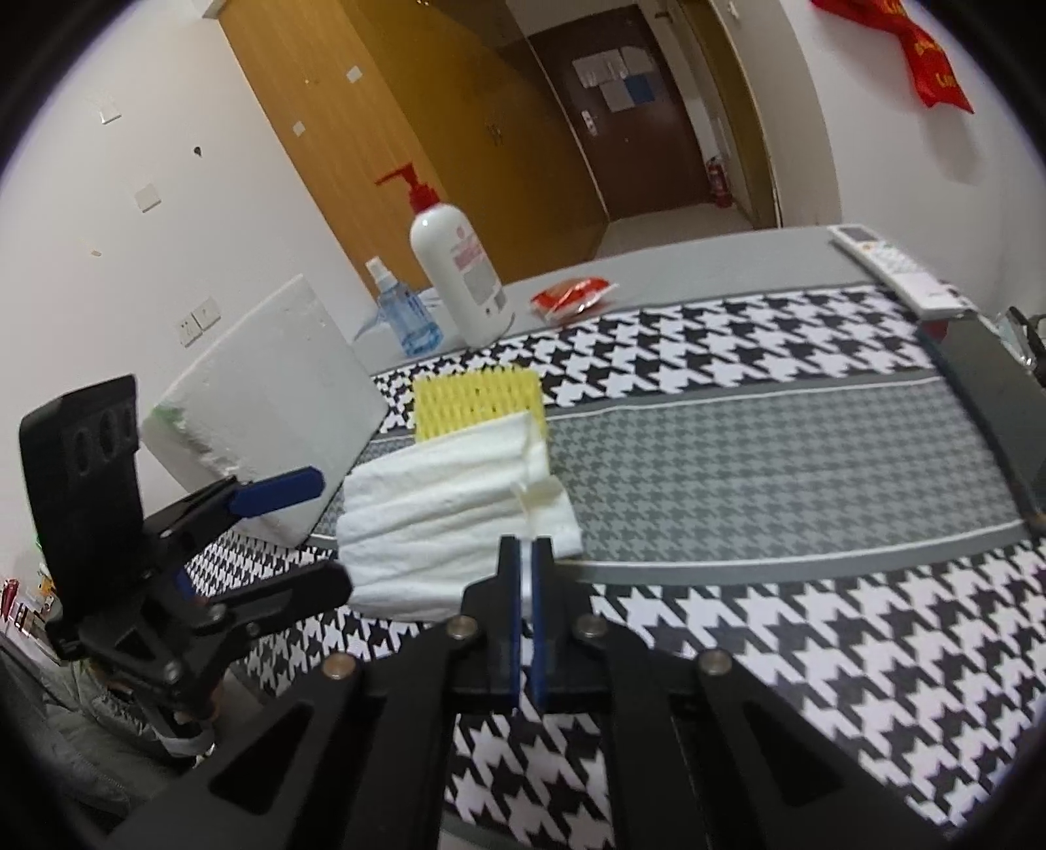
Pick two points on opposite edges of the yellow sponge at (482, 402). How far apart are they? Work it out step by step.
Actual size: about 6.5 cm
Edge pixels: (414, 405), (542, 401)
Size in pixels = sqrt((542 - 414)^2 + (405 - 401)^2) = 128 px
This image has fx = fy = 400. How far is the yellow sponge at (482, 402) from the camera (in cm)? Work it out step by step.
Depth = focal length * actual size / size in pixels = 400 * 6.5 / 128 = 20.3 cm
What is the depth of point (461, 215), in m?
0.336
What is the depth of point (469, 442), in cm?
17.4
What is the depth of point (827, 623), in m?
0.106
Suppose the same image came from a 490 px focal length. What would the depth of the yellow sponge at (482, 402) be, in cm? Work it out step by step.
Depth = focal length * actual size / size in pixels = 490 * 6.5 / 128 = 24.9 cm
